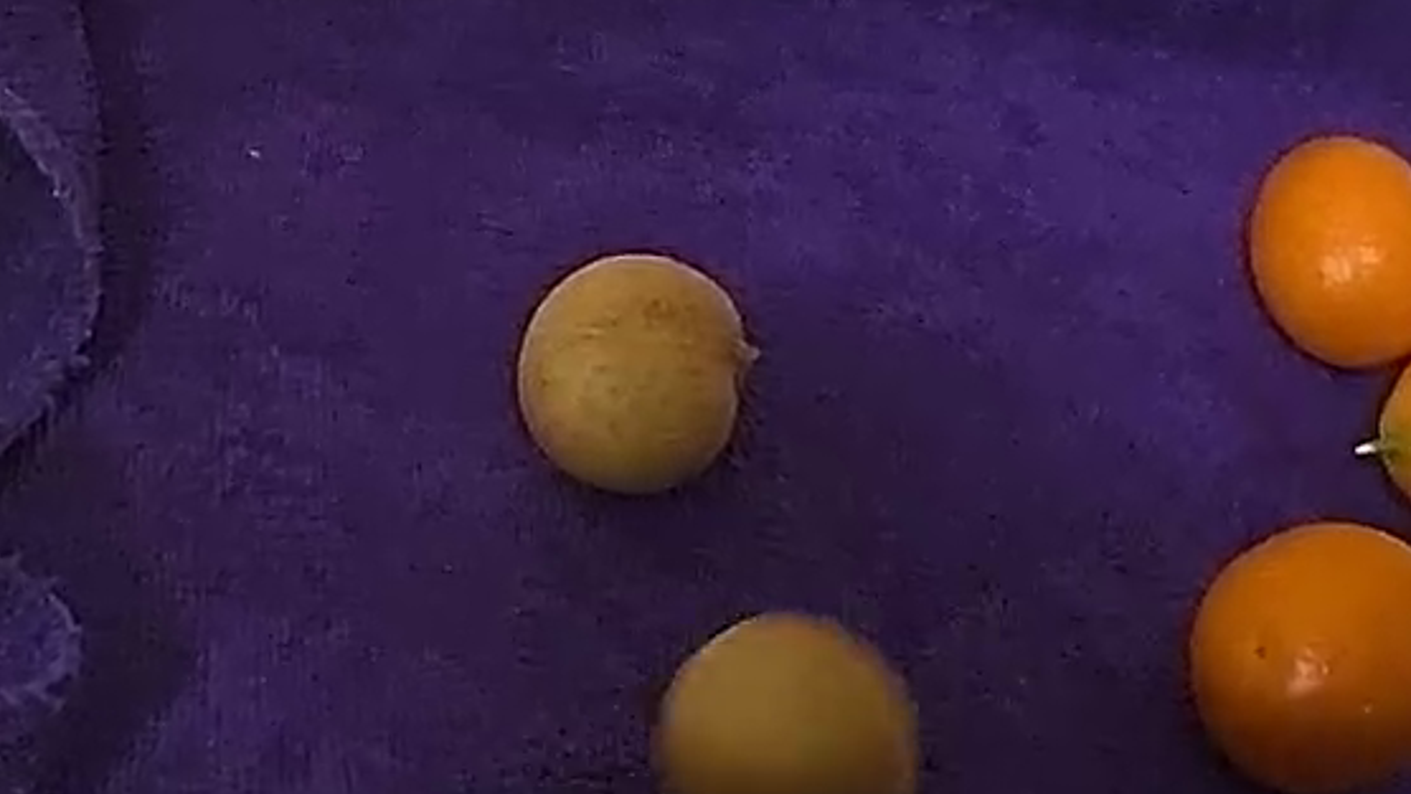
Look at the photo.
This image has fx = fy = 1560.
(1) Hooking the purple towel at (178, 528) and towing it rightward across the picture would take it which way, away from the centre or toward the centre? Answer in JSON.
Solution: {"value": "toward the centre"}
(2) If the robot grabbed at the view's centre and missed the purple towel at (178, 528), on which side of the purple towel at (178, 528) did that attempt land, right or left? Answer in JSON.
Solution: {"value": "right"}
